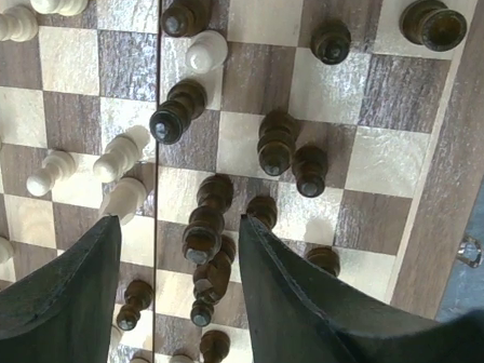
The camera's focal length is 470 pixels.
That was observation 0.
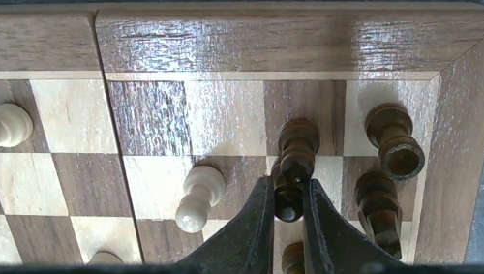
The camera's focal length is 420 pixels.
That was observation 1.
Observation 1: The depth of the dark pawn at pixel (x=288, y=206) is 13.6 cm.
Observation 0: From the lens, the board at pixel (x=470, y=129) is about 20.2 cm away.
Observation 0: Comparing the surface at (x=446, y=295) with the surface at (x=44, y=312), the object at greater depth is the surface at (x=446, y=295).
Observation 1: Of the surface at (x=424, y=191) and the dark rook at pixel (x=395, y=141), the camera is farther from the surface at (x=424, y=191).
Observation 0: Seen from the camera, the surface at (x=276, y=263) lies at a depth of 10.3 cm.
